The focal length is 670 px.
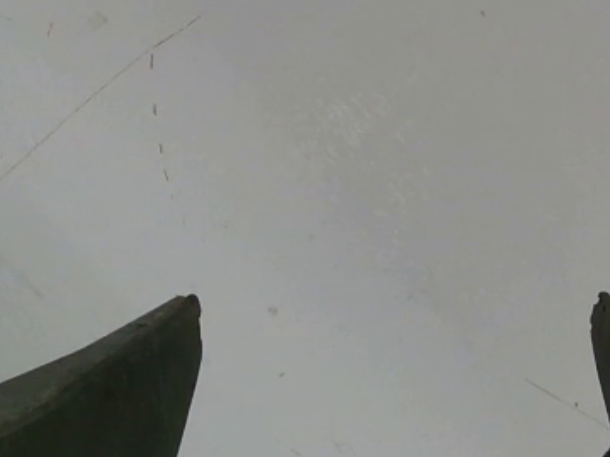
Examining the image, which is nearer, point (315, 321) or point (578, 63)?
point (315, 321)

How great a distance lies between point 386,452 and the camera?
310 millimetres

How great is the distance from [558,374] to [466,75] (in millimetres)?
166

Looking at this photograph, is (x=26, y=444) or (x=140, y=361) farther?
(x=140, y=361)

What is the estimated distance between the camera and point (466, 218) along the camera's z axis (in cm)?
32.3

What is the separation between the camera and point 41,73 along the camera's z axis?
0.27 metres

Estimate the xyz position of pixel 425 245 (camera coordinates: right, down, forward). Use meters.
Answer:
(0.059, 0.008, 0.316)

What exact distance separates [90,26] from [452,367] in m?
0.22

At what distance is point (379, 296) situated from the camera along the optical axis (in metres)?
0.31

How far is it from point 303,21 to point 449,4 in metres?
0.08

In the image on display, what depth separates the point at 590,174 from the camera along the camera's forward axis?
34.8 cm

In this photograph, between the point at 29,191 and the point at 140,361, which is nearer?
the point at 140,361

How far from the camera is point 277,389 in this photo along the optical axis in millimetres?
294

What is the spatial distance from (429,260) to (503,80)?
10.1 cm

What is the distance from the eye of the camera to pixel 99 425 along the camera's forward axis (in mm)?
105

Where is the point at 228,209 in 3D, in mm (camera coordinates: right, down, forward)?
(-31, -8, 288)

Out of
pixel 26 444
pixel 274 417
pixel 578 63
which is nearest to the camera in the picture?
pixel 26 444

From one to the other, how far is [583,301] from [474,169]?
100 millimetres

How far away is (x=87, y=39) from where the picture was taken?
271mm

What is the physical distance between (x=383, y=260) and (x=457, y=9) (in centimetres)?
13.0

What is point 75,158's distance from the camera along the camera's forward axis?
270mm

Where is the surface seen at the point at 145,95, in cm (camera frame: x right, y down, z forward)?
(-6.3, -5.3, 27.8)

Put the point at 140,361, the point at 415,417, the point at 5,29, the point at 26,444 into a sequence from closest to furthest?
1. the point at 26,444
2. the point at 140,361
3. the point at 5,29
4. the point at 415,417
